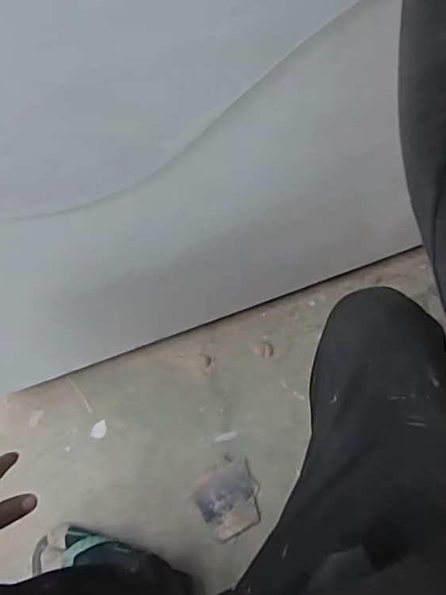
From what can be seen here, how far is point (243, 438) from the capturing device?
0.912 meters

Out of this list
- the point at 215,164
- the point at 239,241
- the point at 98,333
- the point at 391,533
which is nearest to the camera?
the point at 391,533

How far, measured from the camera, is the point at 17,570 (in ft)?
2.720

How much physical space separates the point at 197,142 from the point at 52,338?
0.472 m

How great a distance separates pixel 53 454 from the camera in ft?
3.020

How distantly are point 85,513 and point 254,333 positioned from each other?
1.395ft

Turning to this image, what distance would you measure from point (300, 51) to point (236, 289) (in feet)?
1.578

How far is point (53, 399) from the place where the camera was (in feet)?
3.104

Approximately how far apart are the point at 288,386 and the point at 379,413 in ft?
1.454

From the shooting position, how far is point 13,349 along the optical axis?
2.687 ft

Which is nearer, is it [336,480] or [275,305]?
[336,480]

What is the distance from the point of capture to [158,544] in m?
0.846

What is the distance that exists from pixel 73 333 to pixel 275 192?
16.78 inches

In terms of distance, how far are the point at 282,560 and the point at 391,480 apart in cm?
12.5

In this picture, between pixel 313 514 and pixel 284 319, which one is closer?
pixel 313 514

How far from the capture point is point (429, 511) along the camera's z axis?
1.495ft

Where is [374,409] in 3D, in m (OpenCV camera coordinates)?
(0.153, 0.111, 0.505)

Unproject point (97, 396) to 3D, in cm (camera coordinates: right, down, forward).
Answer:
(-23.8, 18.3, 94.9)

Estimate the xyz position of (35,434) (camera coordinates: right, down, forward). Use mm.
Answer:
(-344, 247, 930)

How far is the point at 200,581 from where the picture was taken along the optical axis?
0.829 m

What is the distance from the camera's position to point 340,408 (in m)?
0.524

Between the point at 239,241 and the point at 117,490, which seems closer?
the point at 239,241

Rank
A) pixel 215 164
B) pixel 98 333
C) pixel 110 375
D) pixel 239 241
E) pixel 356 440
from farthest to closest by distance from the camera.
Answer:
pixel 110 375 > pixel 98 333 > pixel 239 241 > pixel 215 164 > pixel 356 440
